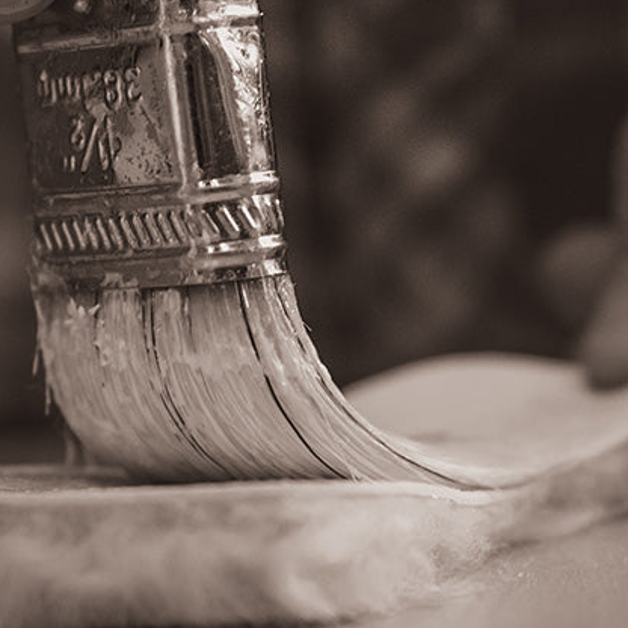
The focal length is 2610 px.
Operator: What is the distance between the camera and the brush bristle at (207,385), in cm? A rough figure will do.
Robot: 27 cm
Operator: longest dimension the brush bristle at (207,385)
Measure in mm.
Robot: 47 mm
